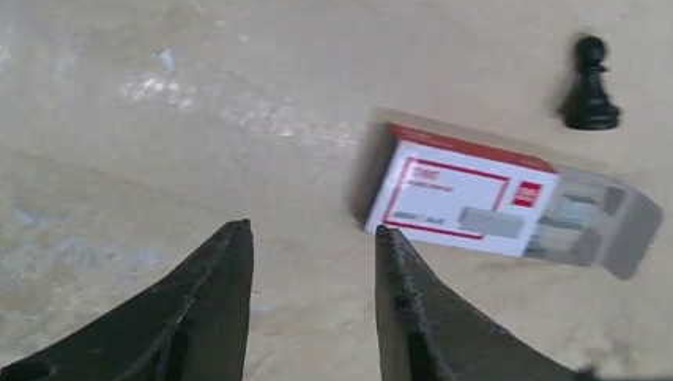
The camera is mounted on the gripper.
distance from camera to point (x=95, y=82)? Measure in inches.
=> Point (x=95, y=82) sits about 8 inches away.
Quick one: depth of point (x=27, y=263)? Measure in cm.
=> Around 23 centimetres.
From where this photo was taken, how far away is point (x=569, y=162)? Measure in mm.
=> Approximately 268 millimetres.
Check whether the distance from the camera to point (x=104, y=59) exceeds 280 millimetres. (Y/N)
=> N
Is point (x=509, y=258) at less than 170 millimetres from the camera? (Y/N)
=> N
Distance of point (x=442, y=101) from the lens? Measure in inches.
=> Approximately 9 inches.
